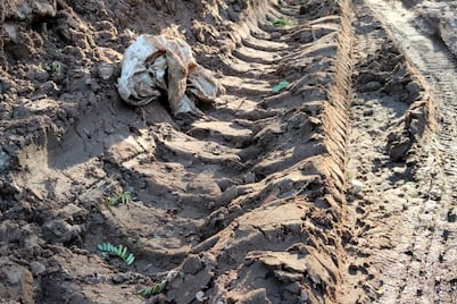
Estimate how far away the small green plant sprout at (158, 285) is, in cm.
374.6
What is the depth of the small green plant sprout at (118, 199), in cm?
453.5
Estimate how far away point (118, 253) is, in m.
4.090
